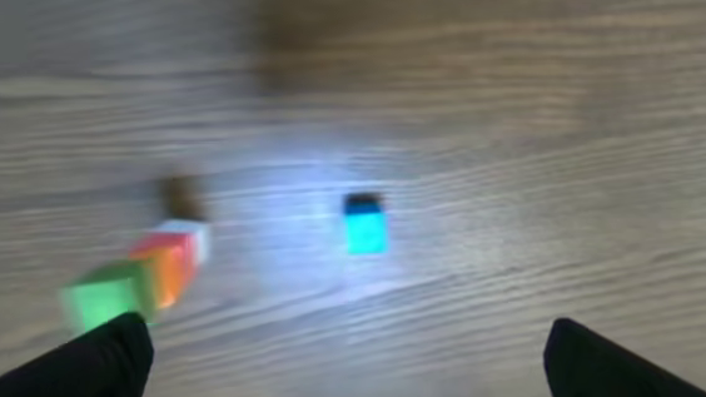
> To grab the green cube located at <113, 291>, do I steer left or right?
left
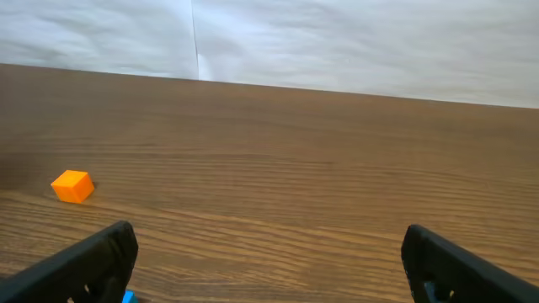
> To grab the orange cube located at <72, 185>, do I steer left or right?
left
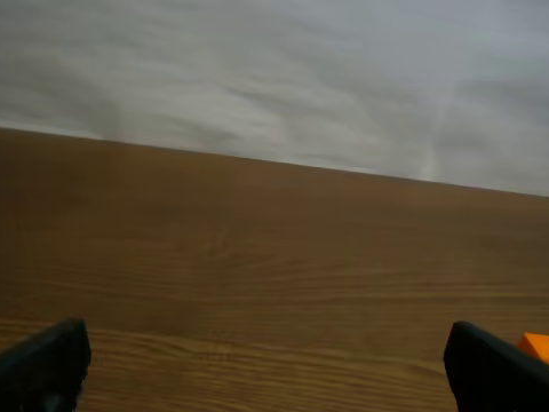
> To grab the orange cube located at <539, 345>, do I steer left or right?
right
